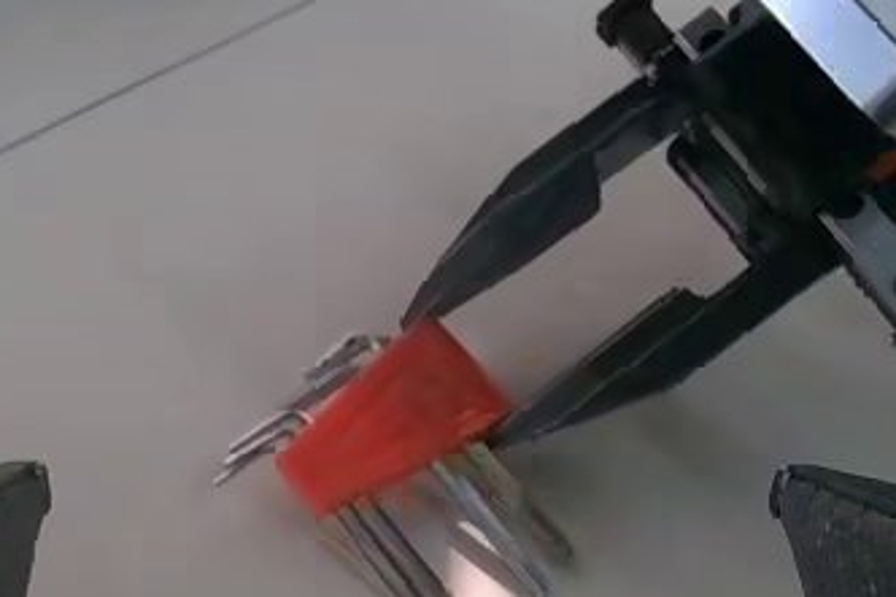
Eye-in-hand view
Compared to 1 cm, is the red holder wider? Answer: Yes.
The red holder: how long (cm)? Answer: Approximately 4.9 cm.
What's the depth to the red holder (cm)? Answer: Around 23.3 cm.
